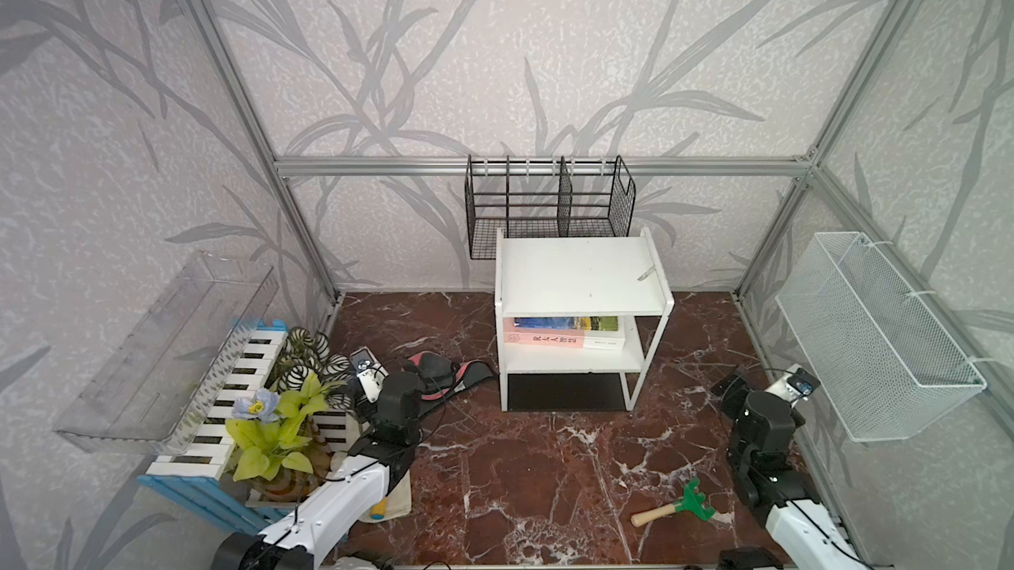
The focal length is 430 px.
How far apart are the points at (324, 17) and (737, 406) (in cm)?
98.7
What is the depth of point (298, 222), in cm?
105.3
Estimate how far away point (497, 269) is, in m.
0.763
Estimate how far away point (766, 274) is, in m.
1.178
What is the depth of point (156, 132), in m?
0.682
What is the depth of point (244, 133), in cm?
88.5
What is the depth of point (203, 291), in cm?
78.5
